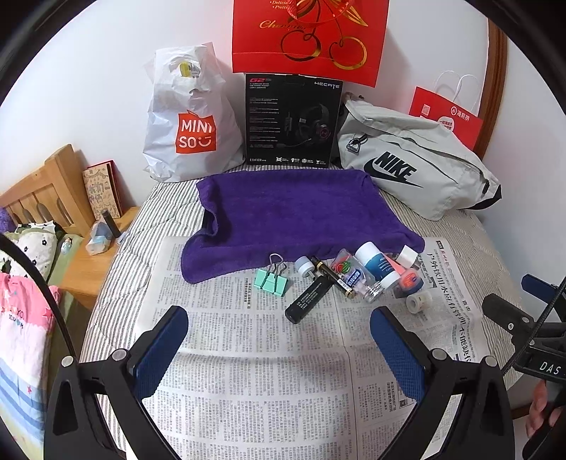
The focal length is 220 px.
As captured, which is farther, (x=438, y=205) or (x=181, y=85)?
(x=438, y=205)

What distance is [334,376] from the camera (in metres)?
0.205

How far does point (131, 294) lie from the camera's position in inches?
10.54

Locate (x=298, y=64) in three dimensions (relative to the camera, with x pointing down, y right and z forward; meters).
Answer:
(-0.369, 0.038, 0.326)

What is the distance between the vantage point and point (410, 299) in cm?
26.6

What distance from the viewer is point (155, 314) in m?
0.250

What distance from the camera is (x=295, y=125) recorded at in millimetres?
441

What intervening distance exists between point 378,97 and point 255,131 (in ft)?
1.157

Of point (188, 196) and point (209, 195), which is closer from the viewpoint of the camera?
point (209, 195)

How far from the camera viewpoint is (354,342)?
237mm

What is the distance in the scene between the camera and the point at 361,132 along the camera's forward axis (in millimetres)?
441

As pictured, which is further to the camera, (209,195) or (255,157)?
(255,157)

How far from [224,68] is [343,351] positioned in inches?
22.60

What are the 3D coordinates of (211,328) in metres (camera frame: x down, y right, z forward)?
(0.103, -0.084, 0.246)

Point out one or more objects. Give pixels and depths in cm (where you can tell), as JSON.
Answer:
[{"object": "black box", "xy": [292, 120], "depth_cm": 43.1}, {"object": "mint binder clip", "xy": [271, 282], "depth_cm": 28.4}, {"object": "black marker-like stick", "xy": [309, 299], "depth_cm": 27.0}, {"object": "red bag", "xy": [308, 35]}, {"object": "white bag", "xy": [191, 117], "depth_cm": 34.1}]

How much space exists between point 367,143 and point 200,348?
0.518 m

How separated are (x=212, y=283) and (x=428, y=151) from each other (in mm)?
491

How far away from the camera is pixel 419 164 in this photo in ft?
1.209
